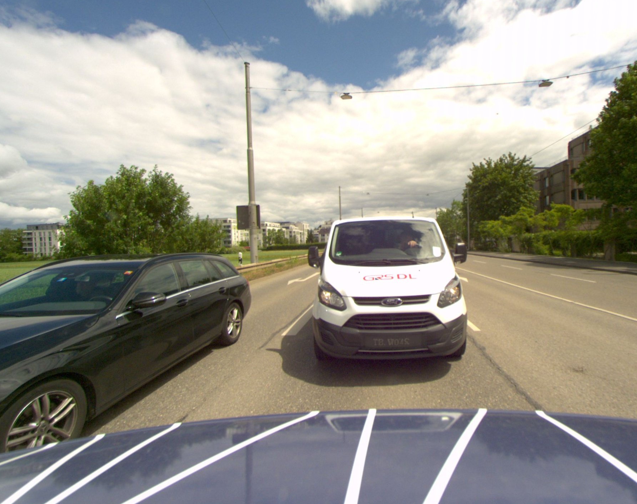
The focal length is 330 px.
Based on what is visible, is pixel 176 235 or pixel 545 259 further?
pixel 545 259

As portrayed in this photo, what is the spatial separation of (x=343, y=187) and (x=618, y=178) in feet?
121

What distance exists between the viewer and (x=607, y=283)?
10.6 metres

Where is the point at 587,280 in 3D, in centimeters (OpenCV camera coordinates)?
(1113, 118, 1174)

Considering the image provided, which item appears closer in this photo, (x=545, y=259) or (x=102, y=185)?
(x=102, y=185)

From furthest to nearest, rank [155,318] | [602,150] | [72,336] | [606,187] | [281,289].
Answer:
[602,150] → [606,187] → [281,289] → [155,318] → [72,336]

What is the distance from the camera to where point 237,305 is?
222 inches

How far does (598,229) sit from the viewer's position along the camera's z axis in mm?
18966

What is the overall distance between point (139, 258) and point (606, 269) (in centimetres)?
1969

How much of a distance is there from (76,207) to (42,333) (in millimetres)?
7270

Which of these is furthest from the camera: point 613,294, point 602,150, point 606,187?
point 602,150

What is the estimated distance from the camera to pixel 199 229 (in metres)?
12.1

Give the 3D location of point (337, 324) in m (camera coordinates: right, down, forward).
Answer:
(0.25, 0.80, 3.66)

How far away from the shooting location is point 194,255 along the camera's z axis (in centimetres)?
1214

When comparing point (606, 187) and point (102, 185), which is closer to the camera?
point (102, 185)

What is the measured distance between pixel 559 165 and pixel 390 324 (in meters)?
56.0

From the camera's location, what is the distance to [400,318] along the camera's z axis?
334 centimetres

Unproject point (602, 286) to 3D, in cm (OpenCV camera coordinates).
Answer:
(1022, 124, 1012)

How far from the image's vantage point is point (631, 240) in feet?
56.1

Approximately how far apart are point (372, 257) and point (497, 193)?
4574 centimetres

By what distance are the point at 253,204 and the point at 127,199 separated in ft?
29.1

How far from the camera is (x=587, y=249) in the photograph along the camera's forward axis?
23.4 metres

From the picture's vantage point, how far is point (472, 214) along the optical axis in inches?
1916
